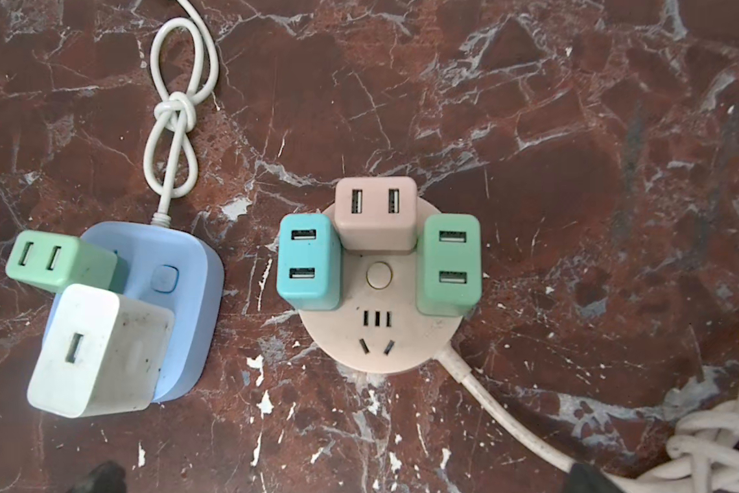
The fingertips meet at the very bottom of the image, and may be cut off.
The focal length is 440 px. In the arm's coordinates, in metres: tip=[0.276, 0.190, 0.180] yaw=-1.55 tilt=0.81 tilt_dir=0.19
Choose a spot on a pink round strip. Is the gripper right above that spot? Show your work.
Pink round strip: at (379, 332)
Spot straight below the gripper: (387, 424)
Error right in the picture ≈ 0.000 m
Error up in the picture ≈ 0.046 m
Picture right, in the arm's axes = (cos(yaw), sin(yaw)) = (cos(-1.55), sin(-1.55)) = (0.021, -1.000)
Picture up, in the arm's axes = (-sin(yaw), cos(yaw)) = (1.000, 0.021)
Move = error right × picture right + error up × picture up = 0.000 × (0.021, -1.000) + 0.046 × (1.000, 0.021) = (0.046, 0.001) m
Target = tip + move = (0.276, 0.190) + (0.046, 0.001) = (0.322, 0.191) m
Distance to move = √(0.046² + 0.001²) = 0.046 m
Lined up (within 0.02 m)? 0.046 ≥ 0.02, so no
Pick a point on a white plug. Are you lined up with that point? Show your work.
White plug: at (102, 357)
Spot straight below the gripper: (387, 424)
Error right in the picture ≈ -0.124 m
Error up in the picture ≈ 0.033 m
Picture right, in the arm's axes = (cos(yaw), sin(yaw)) = (cos(-1.55), sin(-1.55)) = (0.021, -1.000)
Picture up, in the arm's axes = (-sin(yaw), cos(yaw)) = (1.000, 0.021)
Move = error right × picture right + error up × picture up = -0.124 × (0.021, -1.000) + 0.033 × (1.000, 0.021) = (0.030, 0.125) m
Target = tip + move = (0.276, 0.190) + (0.030, 0.125) = (0.306, 0.315) m
Distance to move = √(0.030² + 0.125²) = 0.129 m
Lined up (within 0.02 m)? 0.129 ≥ 0.02, so no
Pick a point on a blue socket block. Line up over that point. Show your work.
Blue socket block: at (190, 285)
Spot straight below the gripper: (387, 424)
Error right in the picture ≈ -0.114 m
Error up in the picture ≈ 0.075 m
Picture right, in the arm's axes = (cos(yaw), sin(yaw)) = (cos(-1.55), sin(-1.55)) = (0.021, -1.000)
Picture up, in the arm's axes = (-sin(yaw), cos(yaw)) = (1.000, 0.021)
Move = error right × picture right + error up × picture up = -0.114 × (0.021, -1.000) + 0.075 × (1.000, 0.021) = (0.073, 0.116) m
Target = tip + move = (0.276, 0.190) + (0.073, 0.116) = (0.349, 0.306) m
Distance to move = √(0.073² + 0.116²) = 0.137 m
Lined up before the move (within 0.02 m)? 0.137 ≥ 0.02, so no
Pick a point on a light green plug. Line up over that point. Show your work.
Light green plug: at (58, 261)
Spot straight below the gripper: (387, 424)
Error right in the picture ≈ -0.165 m
Error up in the picture ≈ 0.079 m
Picture right, in the arm's axes = (cos(yaw), sin(yaw)) = (cos(-1.55), sin(-1.55)) = (0.021, -1.000)
Picture up, in the arm's axes = (-sin(yaw), cos(yaw)) = (1.000, 0.021)
Move = error right × picture right + error up × picture up = -0.165 × (0.021, -1.000) + 0.079 × (1.000, 0.021) = (0.076, 0.167) m
Target = tip + move = (0.276, 0.190) + (0.076, 0.167) = (0.352, 0.357) m
Distance to move = √(0.076² + 0.167²) = 0.183 m
Lined up before the move (within 0.02 m)? 0.183 ≥ 0.02, so no
